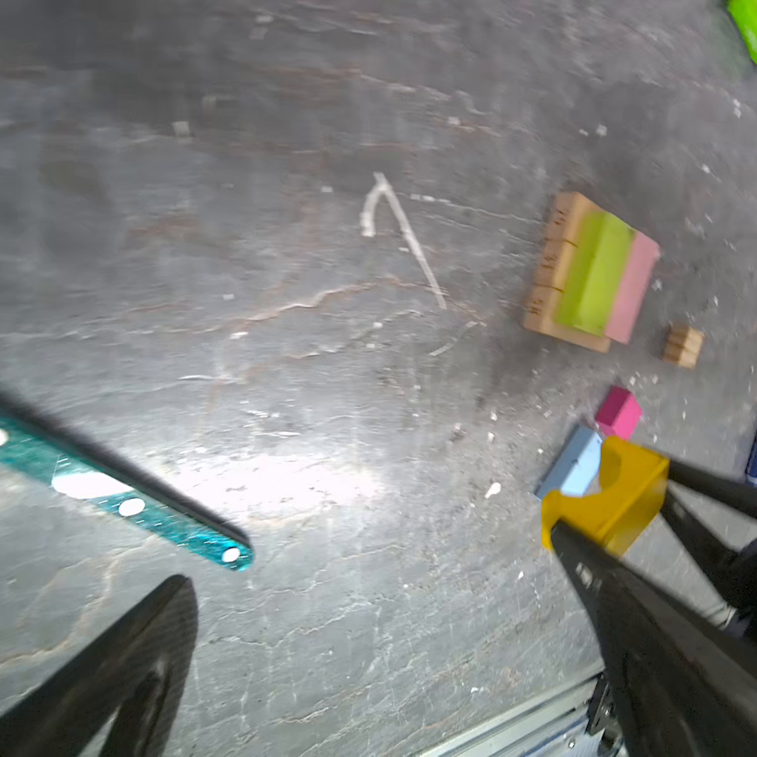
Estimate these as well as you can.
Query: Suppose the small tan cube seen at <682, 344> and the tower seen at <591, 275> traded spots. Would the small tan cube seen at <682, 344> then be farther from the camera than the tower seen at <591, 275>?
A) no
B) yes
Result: A
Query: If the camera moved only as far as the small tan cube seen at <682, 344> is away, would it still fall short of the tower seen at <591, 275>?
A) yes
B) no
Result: B
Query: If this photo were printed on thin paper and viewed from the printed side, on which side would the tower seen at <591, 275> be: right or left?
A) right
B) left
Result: A
